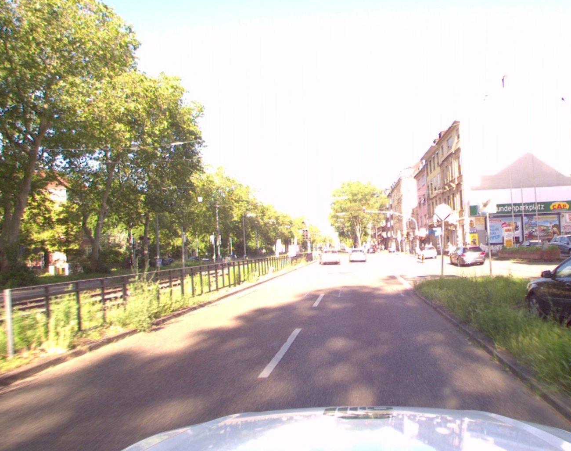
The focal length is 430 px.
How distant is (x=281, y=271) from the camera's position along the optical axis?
83.5 ft

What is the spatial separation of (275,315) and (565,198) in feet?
137

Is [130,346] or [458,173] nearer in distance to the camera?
[130,346]

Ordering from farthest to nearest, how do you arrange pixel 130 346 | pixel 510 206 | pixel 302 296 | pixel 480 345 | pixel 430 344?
pixel 510 206, pixel 302 296, pixel 130 346, pixel 430 344, pixel 480 345

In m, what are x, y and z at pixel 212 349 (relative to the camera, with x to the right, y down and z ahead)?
(-1.05, 1.86, 6.60)

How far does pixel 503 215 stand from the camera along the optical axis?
4014 cm

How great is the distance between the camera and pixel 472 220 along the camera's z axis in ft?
134

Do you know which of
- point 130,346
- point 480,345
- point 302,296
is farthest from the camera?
point 302,296

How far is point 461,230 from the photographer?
43218mm

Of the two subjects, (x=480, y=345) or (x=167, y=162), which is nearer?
(x=480, y=345)

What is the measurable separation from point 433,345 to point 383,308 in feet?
13.1

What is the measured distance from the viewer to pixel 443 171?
167ft

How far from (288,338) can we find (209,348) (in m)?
1.26

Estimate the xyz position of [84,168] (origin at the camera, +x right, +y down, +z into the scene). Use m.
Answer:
(-18.87, -5.34, 45.19)

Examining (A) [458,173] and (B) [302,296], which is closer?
(B) [302,296]

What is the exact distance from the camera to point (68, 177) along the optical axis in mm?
42414

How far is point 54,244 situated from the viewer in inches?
2398

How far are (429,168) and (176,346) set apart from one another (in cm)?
5793

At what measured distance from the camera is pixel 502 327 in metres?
5.56

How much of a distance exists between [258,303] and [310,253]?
32.9m

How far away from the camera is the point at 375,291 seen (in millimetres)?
14021

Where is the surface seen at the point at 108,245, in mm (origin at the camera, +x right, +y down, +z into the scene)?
(-31285, 3727, 83875)

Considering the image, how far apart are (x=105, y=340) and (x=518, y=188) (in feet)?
140
